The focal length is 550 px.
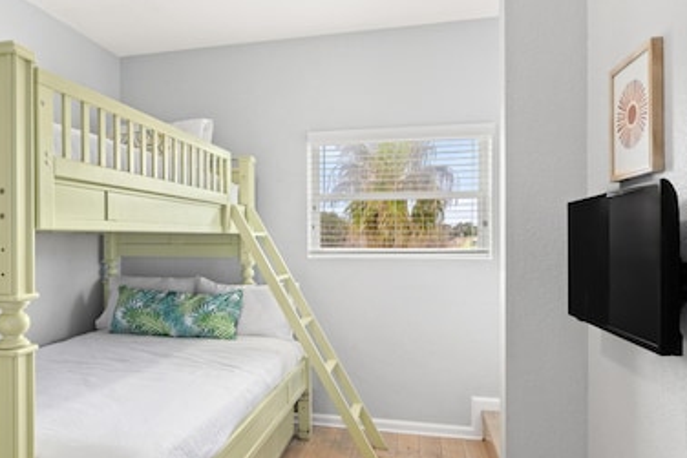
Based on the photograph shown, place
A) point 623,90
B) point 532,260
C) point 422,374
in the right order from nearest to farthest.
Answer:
point 623,90 < point 532,260 < point 422,374

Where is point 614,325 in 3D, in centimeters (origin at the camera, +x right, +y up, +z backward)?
(79, -29, -172)

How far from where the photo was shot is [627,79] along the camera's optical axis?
6.26 ft

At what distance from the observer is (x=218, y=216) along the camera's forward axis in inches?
122

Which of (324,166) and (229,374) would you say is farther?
(324,166)

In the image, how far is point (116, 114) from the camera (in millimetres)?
1979

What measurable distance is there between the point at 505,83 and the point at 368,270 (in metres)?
1.57

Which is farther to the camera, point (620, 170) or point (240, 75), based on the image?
point (240, 75)

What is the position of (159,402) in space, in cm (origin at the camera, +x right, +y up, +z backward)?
(-66, -62, -186)

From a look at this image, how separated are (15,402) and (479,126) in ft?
9.78

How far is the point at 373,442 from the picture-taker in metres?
3.23

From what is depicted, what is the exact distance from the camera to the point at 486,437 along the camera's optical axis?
329 cm

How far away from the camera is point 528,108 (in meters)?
2.34

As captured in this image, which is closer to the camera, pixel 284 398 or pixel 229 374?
pixel 229 374

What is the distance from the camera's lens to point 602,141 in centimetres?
216

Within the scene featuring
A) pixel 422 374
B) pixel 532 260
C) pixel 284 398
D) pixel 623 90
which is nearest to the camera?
pixel 623 90

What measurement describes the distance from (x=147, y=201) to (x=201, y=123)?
1379mm

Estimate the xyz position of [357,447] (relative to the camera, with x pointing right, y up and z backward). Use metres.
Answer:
(0.07, -1.29, -3.16)

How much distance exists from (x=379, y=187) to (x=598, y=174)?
164cm

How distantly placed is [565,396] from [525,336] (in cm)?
28

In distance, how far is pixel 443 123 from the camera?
358 centimetres

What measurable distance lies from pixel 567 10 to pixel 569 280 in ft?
3.51

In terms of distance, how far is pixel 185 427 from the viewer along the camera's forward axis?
1671mm
